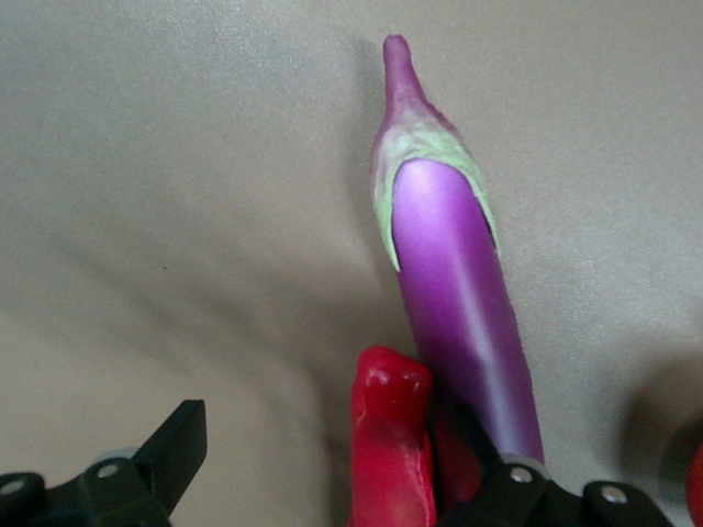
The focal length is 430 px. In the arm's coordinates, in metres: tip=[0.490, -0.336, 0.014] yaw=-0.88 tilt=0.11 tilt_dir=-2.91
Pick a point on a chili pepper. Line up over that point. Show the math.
Chili pepper: pixel (390, 445)
Spot straight below the gripper: (333, 402)
Offset right in the image: about 0.023 m
Offset up in the image: about 0.011 m, after correcting for the viewing angle (in raw pixels, the point is below the landing spot)
Image right, in the arm's axes = (cos(yaw), sin(yaw)) = (cos(-0.88), sin(-0.88)) = (0.637, -0.771)
Image up, in the arm's axes = (-sin(yaw), cos(yaw)) = (0.771, 0.637)
Move = offset right * image right + offset up * image up = 0.023 * (0.637, -0.771) + 0.011 * (0.771, 0.637) = (0.023, -0.011) m
Goal = tip + move = (0.490, -0.336) + (0.023, -0.011) = (0.513, -0.347) m
Distance to move = sqrt(0.023^2 + (-0.011)^2) = 0.025 m
Lined up to begin with (within 0.02 m)? 0.025 >= 0.02, so no
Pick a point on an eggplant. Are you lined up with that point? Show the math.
Eggplant: pixel (461, 298)
Spot straight below the gripper: (333, 402)
Offset right in the image: about 0.045 m
Offset up in the image: about 0.058 m
Image right, in the arm's axes = (cos(yaw), sin(yaw)) = (cos(-0.88), sin(-0.88)) = (0.637, -0.771)
Image up, in the arm's axes = (-sin(yaw), cos(yaw)) = (0.771, 0.637)
Move = offset right * image right + offset up * image up = 0.045 * (0.637, -0.771) + 0.058 * (0.771, 0.637) = (0.073, 0.002) m
Goal = tip + move = (0.490, -0.336) + (0.073, 0.002) = (0.563, -0.334) m
Distance to move = sqrt(0.073^2 + 0.002^2) = 0.073 m
Lined up (within 0.02 m)? 0.073 >= 0.02, so no
